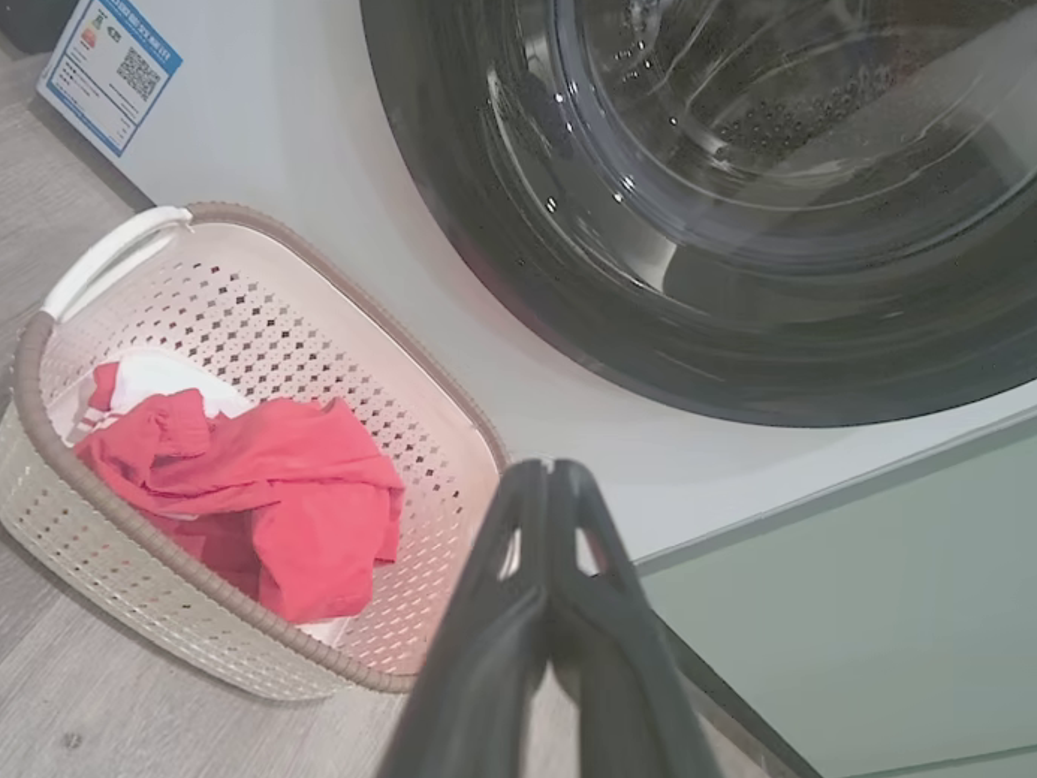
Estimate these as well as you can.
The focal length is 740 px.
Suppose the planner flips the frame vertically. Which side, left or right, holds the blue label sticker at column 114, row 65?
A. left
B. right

A

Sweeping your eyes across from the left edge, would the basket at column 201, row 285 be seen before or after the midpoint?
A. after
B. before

B

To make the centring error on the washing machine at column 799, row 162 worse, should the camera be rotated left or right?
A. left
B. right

A

